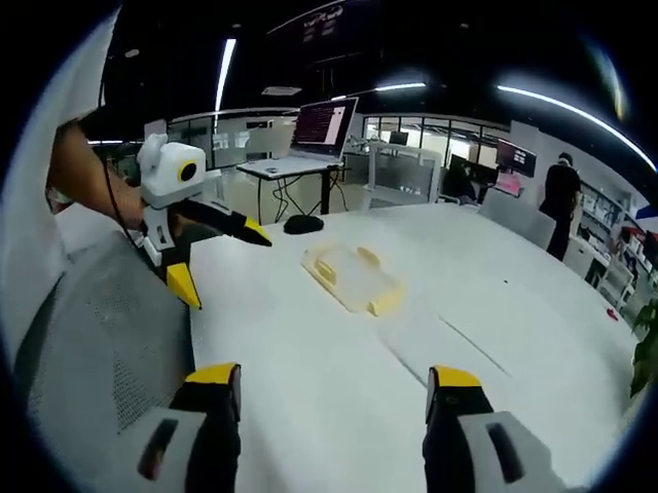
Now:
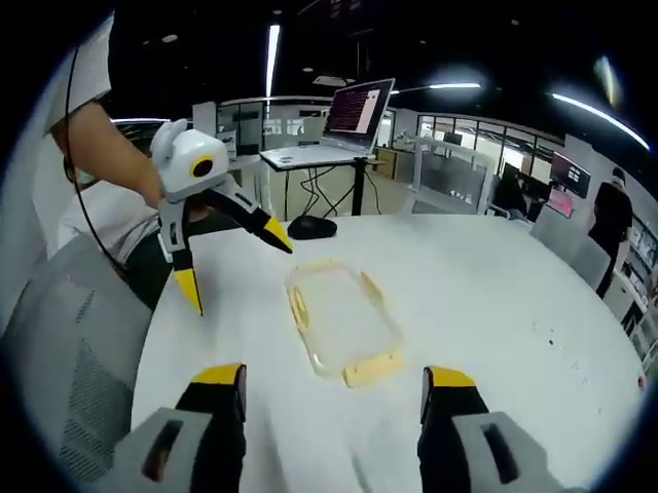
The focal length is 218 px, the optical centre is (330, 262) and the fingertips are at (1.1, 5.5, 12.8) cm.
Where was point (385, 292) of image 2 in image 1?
[377, 260]
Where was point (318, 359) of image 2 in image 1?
[346, 304]
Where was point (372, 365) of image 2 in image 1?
[387, 298]
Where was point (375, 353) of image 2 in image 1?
[386, 293]
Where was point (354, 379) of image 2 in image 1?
[378, 309]
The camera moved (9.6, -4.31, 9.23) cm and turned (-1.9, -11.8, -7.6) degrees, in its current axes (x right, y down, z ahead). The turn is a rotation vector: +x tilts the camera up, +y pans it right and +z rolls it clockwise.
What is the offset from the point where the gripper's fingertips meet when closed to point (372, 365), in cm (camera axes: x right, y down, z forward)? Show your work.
In image 1: (387, 298)
Lens distortion: too large to triangulate
Depth by eye ≈ 19.9 cm
Right of the camera ≈ 4.3 cm
Down from the camera ≈ 10.4 cm
Offset = (right, down, depth) − fingertips = (4.3, 10.4, 19.9) − (1.1, 5.5, 12.8) = (3.2, 4.9, 7.1) cm
Would closing now pinch that exact spot? no
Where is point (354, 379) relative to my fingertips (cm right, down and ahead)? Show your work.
In image 1: (378, 309)
Lens distortion: noticeable, but triangulation still works here
Corrected for the turn = (378, 309) rotated by (1.9, 11.8, 7.6) degrees = (421, 314)
Shift in x = 421 − 354 = 67 px
Pixels from centre = 421 − 330 = 91 px
Depth = (focal length × move right − pixels from centre × move ahead) ÷ shift = (218 × 9.6 − 91 × 9.23) ÷ 67 = (2092.8 − 839.93) ÷ 67 = 1252.87 ÷ 67 = 18.7 cm
Right of the camera ≈ 2.3 cm
Down from the camera ≈ 11.3 cm
Offset = (right, down, depth) − fingertips = (2.3, 11.3, 18.7) − (1.1, 5.5, 12.8) = (1.2, 5.8, 5.9) cm
Would closing now pinch that exact spot? no
